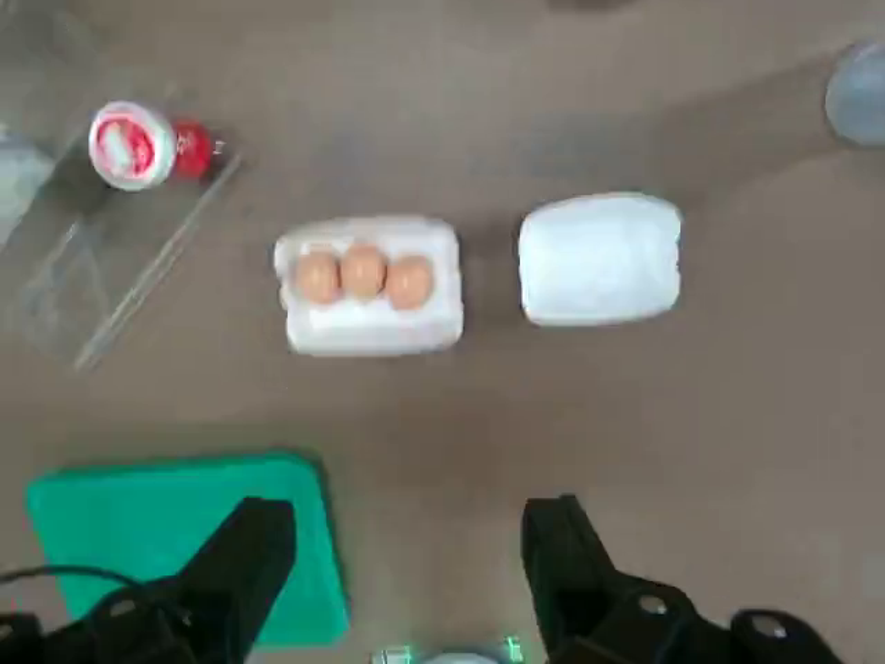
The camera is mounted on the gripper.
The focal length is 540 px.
### Camera-to-white snack box at (346,328) range?
A) 20.9 inches B) 40.4 inches
A)

### What's the white snack box at (346,328)'s width?
A) 6.9 inches B) 3.6 inches
A)

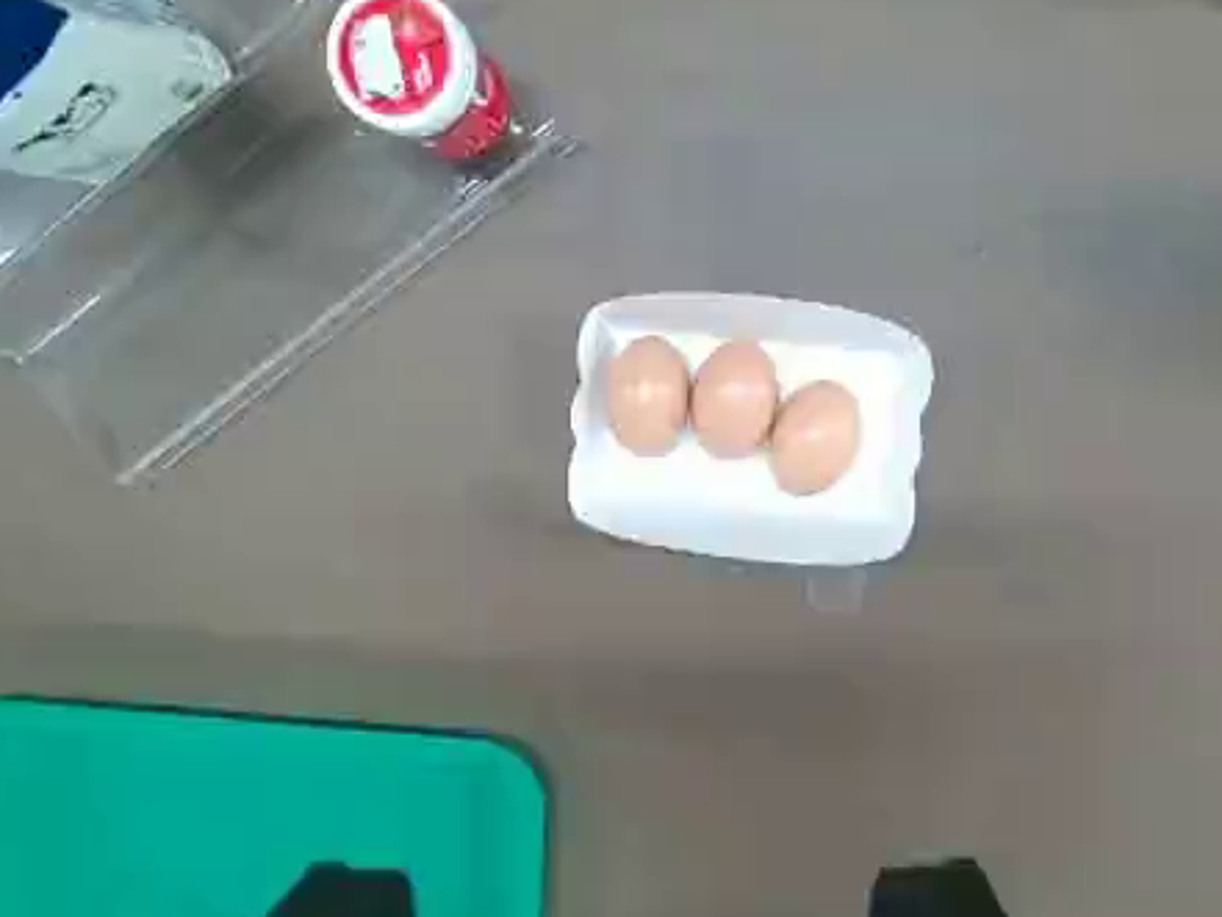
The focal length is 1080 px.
### Camera-to-egg box range?
A) 10.0 inches B) 21.4 inches C) 2.2 inches D) 4.7 inches
B)

### What's the egg box's width?
A) 12.4 inches B) 42.1 inches C) 22.9 inches D) 6.8 inches
D)

